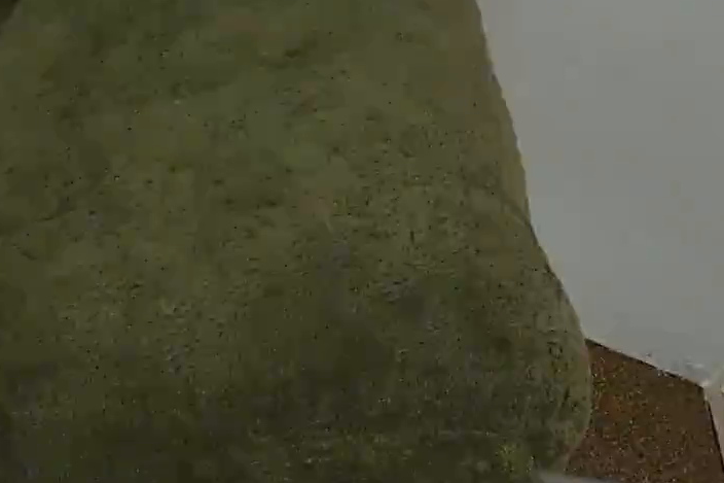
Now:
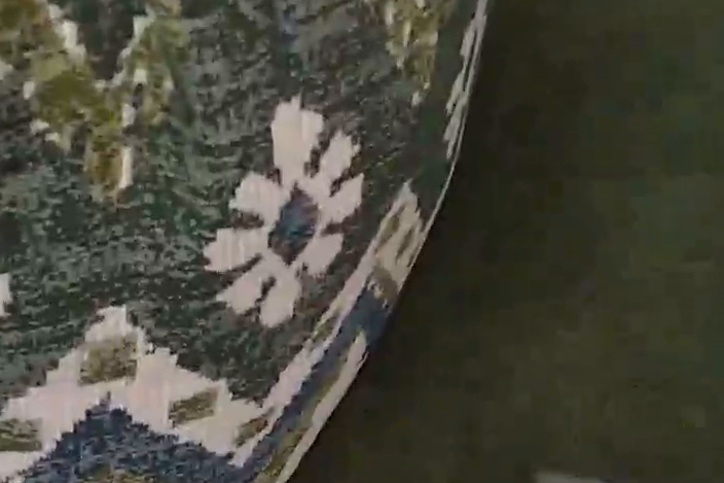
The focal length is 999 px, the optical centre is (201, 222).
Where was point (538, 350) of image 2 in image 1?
[46, 271]
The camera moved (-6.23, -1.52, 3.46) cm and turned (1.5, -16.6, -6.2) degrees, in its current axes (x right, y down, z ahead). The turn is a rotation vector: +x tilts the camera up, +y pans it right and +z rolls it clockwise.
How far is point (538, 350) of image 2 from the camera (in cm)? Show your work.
Match in image 1: (46, 271)
Lens distortion: small
Without the rotation = (46, 271) rotated by (-1.5, 16.6, 6.2) degrees = (331, 296)
Shift in x = 331 - 538 = -207 px
Pixels from centre = 331 - 201 = 130 px
Depth = (focal length * move right - pixels from centre * move ahead) / shift = (999 * (-6.23) - 130 * 3.46) / (-207) = (-6223.77 - 449.8) / (-207) = -6673.57 / (-207) = 32.2 cm
